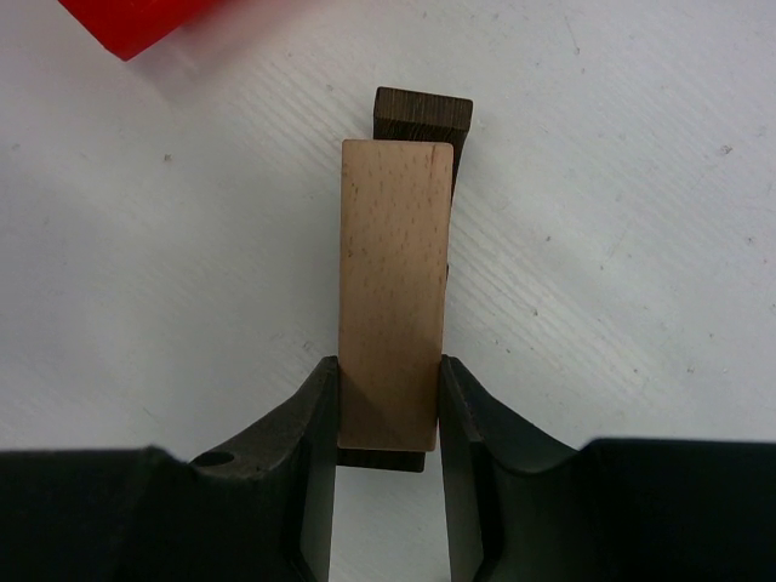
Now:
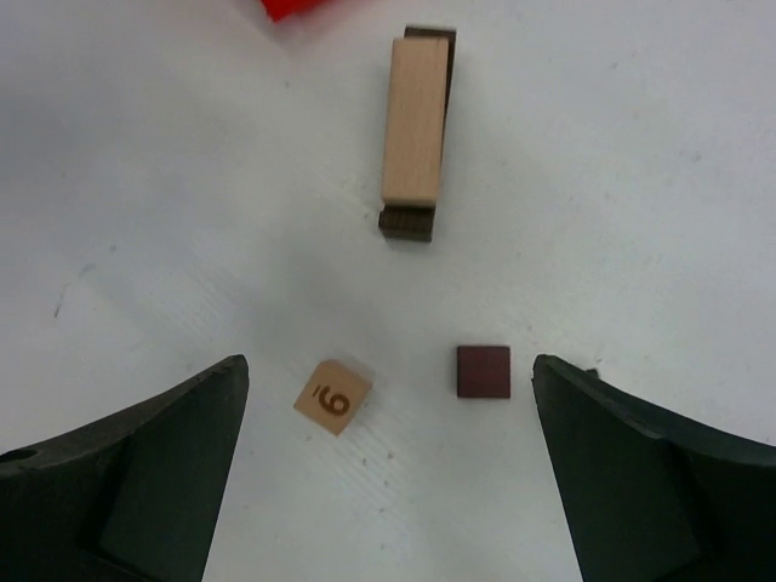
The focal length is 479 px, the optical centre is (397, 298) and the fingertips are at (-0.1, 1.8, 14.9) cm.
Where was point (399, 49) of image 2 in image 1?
[357, 158]
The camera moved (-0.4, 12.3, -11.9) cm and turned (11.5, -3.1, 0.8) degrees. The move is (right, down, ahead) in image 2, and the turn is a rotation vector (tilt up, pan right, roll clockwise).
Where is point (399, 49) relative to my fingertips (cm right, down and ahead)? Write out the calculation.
Same point in image 1: (357, 158)
Lens distortion: small
Without the rotation = (357, 158) rotated by (-11.5, 3.1, -0.8) degrees = (383, 258)
Parallax in y = 258 - 49 = 209 px
Pixels from centre = 258 - 298 = -40 px
Depth = (focal length × move down - pixels from centre × move ahead) / parallax = (479 × 12.3 - (-40) × (-11.9)) / 209 = (5891.7 - 476) / 209 = 5415.7 / 209 = 25.9 cm
Right of the camera = (x - centre x) × depth / focal length = (399 - 397) × 25.9 / 479 = 0.1 cm
Down from the camera = (y - centre y) × depth / focal length = (49 - 298) × 25.9 / 479 = -13.5 cm
From the fingertips = (right, down, depth) - fingertips = (0.1, -13.5, 25.9) - (-0.1, 1.8, 14.9) = (0.2, -15.3, 11.0) cm
Is that point where the fingertips would close? no
